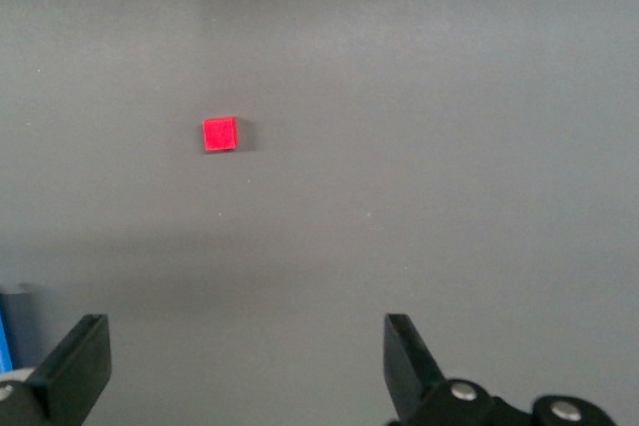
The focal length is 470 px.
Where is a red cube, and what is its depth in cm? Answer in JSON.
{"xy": [220, 131], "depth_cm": 56.4}
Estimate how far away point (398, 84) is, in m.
0.574
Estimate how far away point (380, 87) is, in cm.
57.6
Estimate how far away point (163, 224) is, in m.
0.619
